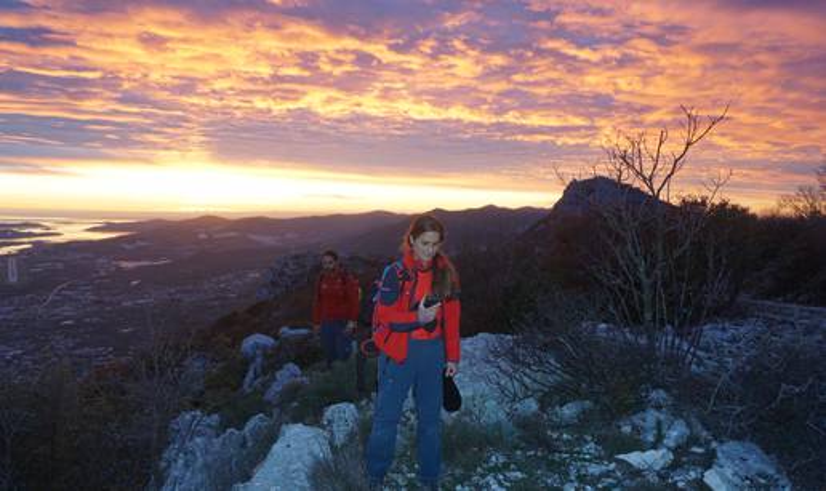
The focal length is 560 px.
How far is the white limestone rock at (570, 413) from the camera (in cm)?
506.2
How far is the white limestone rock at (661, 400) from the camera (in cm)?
500.8
